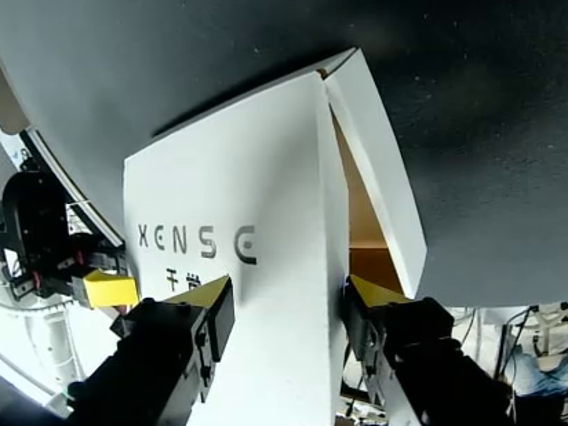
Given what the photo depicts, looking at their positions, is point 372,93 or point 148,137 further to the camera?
point 148,137

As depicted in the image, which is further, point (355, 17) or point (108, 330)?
point (108, 330)

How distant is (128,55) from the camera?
0.178m

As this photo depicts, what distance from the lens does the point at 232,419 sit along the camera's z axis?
0.136 metres

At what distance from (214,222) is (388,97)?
10.2 cm

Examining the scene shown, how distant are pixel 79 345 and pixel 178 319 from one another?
12.105ft

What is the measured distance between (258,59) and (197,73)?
0.049 metres

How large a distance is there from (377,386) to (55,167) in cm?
137.7

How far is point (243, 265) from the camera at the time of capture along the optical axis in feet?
0.407

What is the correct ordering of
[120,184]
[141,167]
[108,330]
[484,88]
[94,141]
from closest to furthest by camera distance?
[484,88] < [141,167] < [94,141] < [120,184] < [108,330]

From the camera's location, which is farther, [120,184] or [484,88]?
[120,184]

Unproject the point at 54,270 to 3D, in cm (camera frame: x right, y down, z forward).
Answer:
(-21.7, 6.3, 20.9)

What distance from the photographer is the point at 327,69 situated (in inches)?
3.96

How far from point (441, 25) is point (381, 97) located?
1.82 inches

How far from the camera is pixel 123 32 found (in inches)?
6.39

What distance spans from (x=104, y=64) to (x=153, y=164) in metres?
0.128

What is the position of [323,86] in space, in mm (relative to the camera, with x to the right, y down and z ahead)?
(15, -47, 101)

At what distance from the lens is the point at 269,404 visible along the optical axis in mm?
119

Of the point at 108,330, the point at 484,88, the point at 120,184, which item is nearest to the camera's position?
the point at 484,88

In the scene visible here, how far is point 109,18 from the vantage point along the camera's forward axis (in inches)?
6.18

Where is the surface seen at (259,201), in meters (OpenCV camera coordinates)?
(-0.010, -0.004, 0.117)

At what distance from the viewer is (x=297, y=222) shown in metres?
0.106

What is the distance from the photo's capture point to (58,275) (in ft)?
0.674
